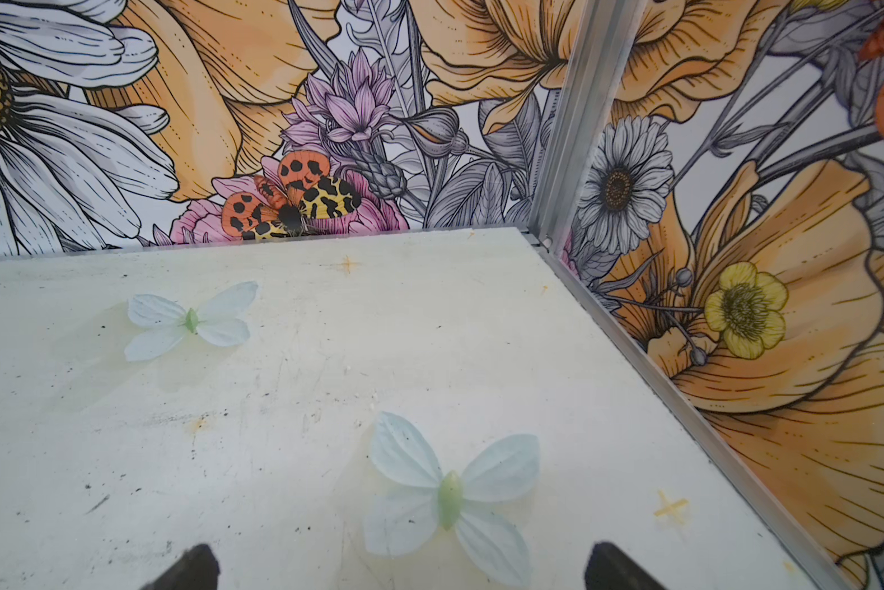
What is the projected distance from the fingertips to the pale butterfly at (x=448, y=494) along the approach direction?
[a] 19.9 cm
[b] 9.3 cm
[b]
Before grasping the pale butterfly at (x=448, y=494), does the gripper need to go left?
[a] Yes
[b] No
[b]
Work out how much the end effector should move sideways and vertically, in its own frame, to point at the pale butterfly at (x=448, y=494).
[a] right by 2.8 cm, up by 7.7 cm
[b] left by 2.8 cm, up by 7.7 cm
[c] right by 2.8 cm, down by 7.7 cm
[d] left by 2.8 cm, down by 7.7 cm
[c]
